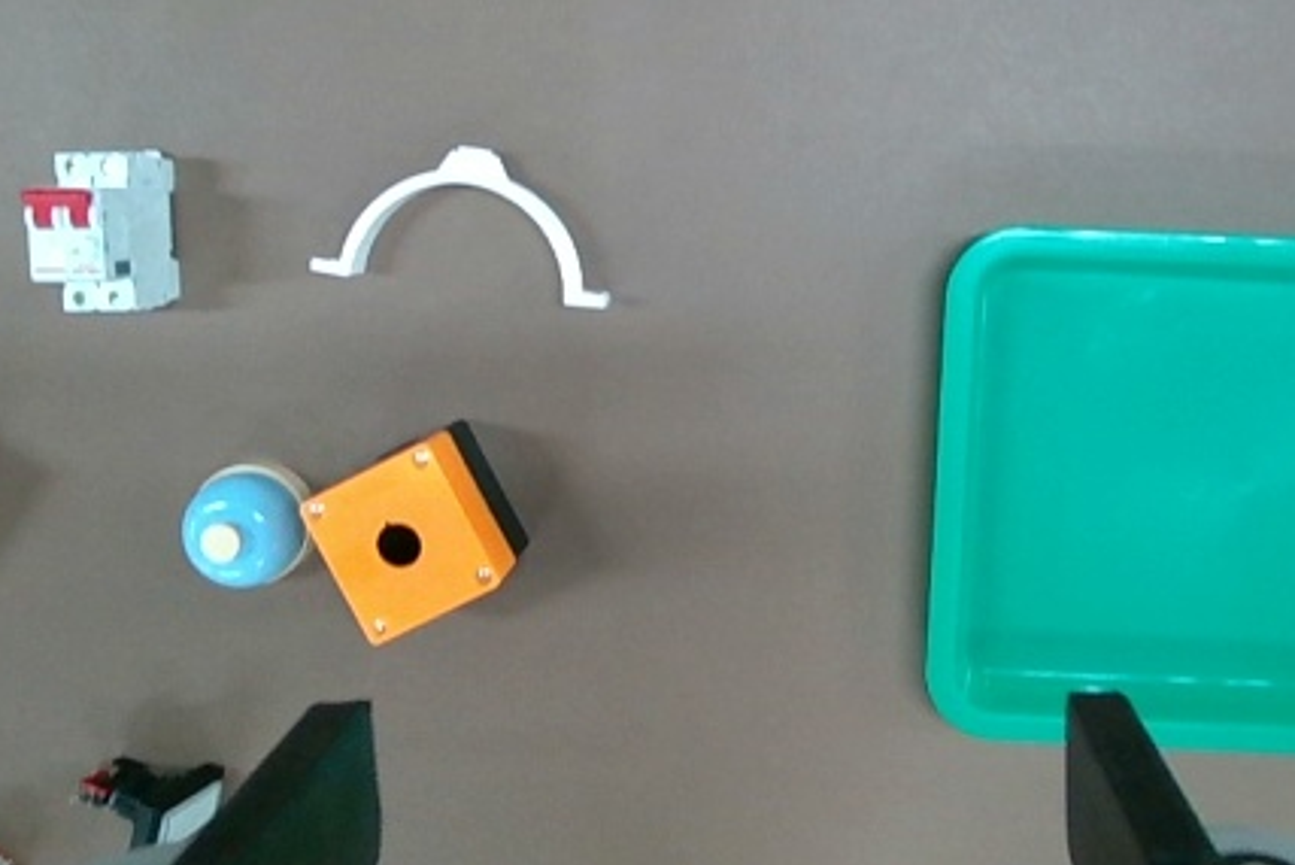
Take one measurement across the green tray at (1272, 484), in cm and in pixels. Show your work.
True size ~ 26.1 cm
Edge pixels: (1259, 747), (1279, 241)
Apparent size = sqrt((1279 - 1259)**2 + (747 - 241)**2) = 506 px
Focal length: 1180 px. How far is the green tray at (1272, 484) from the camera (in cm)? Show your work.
Distance from the camera = focal length * true size / apparent size = 1180 * 26.1 / 506 = 60.9 cm
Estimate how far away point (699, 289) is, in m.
0.611
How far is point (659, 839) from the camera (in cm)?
64.1
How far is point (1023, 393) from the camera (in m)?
0.610
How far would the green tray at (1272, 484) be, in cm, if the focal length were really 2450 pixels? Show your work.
Distance from the camera = focal length * true size / apparent size = 2450 * 26.1 / 506 = 126.4 cm
